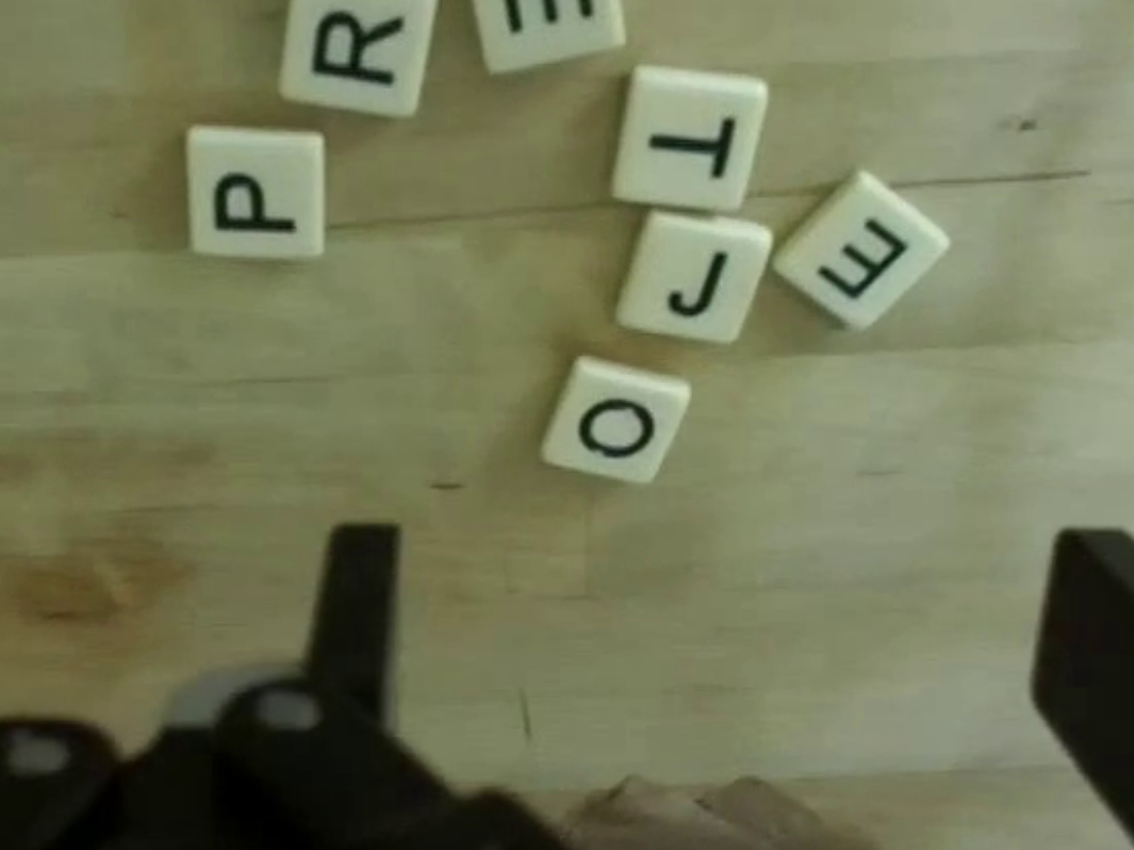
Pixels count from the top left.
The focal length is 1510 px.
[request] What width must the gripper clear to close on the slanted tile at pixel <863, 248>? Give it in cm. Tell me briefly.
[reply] 1.9 centimetres
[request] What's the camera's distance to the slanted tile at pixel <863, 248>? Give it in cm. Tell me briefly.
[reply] 21.7 centimetres, roughly.
